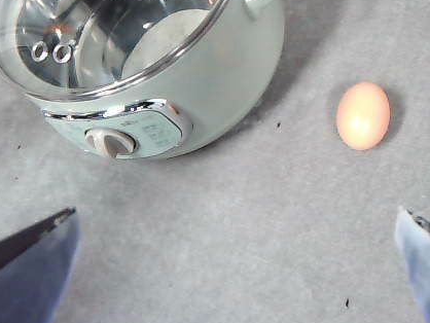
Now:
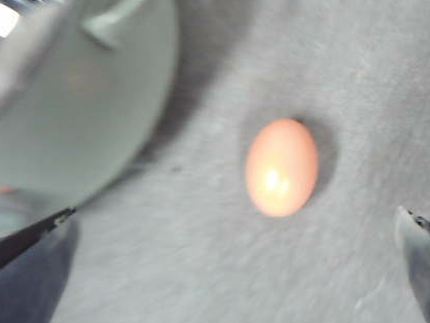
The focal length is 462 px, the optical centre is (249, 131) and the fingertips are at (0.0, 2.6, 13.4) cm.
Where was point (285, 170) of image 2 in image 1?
[366, 116]
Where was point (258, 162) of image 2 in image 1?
[347, 109]
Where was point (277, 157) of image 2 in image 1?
[360, 107]
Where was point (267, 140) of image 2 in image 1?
[353, 96]
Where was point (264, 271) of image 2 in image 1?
[347, 192]
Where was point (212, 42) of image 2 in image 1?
[306, 37]
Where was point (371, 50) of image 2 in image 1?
out of view
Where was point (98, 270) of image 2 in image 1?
[220, 192]
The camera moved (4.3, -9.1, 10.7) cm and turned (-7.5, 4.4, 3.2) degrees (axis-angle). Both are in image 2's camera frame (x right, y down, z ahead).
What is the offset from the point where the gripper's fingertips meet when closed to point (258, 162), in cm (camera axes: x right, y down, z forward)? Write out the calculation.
In image 1: (347, 109)
Lens distortion: small
Corrected for the turn = (347, 109) rotated by (7.5, -4.4, -3.2) degrees = (309, 44)
Parallax in y = 44 - 162 = -118 px
Pixels from centre = 44 - 131 = -87 px
Depth = (focal length × move down - pixels from centre × move ahead) / parallax = (462 × (-9.1) - (-87) × 10.7) / (-118) = (-4204.2 - (-930.9)) / (-118) = -3273.3 / (-118) = 27.7 cm
Right of the camera = (x - centre x) × depth / focal length = (258 - 249) × 27.7 / 462 = 0.5 cm
Down from the camera = (y - centre y) × depth / focal length = (162 - 131) × 27.7 / 462 = 1.9 cm
From the fingertips = (right, down, depth) - fingertips = (0.5, 1.9, 27.7) - (0.0, 2.6, 13.4) = (0.5, -0.7, 14.3) cm
Would closing now pinch that exact spot? no
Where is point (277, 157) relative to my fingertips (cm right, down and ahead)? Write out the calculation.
In image 1: (360, 107)
Lens distortion: small
Corrected for the turn = (360, 107) rotated by (7.5, -4.4, -3.2) degrees = (321, 41)
Parallax in y = 41 - 157 = -116 px
Pixels from centre = 41 - 131 = -90 px
Depth = (focal length × move down - pixels from centre × move ahead) / parallax = (462 × (-9.1) - (-90) × 10.7) / (-116) = (-4204.2 - (-963)) / (-116) = -3241.2 / (-116) = 27.9 cm
Right of the camera = (x - centre x) × depth / focal length = (277 - 249) × 27.9 / 462 = 1.7 cm
Down from the camera = (y - centre y) × depth / focal length = (157 - 131) × 27.9 / 462 = 1.6 cm
From the fingertips = (right, down, depth) - fingertips = (1.7, 1.6, 27.9) - (0.0, 2.6, 13.4) = (1.7, -1.0, 14.5) cm
Would closing now pinch that exact spot? no
